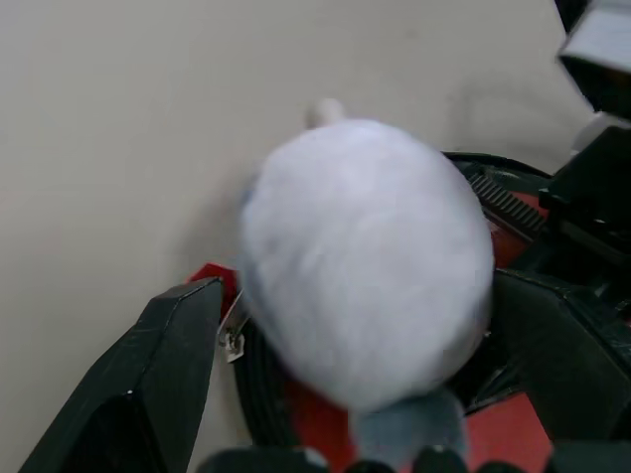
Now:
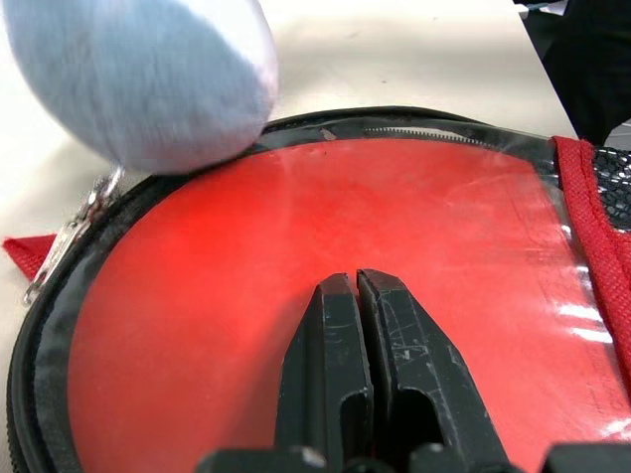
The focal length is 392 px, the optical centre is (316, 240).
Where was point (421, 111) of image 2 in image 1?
[498, 161]
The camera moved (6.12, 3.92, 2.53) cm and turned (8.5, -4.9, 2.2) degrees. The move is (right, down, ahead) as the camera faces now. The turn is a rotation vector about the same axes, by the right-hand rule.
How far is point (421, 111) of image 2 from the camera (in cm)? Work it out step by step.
In image 1: (498, 161)
Lens distortion: small
With the camera's turn undone = (498, 161) rotated by (-8.5, 4.9, -2.2) degrees = (534, 210)
Disparity in x = 534 - 421 = 113 px
Pixels from centre = 534 - 316 = 218 px
Depth = (focal length × move right - pixels from centre × move ahead) / disparity = (392 × 6.12 - 218 × 2.53) / 113 = (2399.04 - 551.54) / 113 = 1847.5 / 113 = 16.3 cm
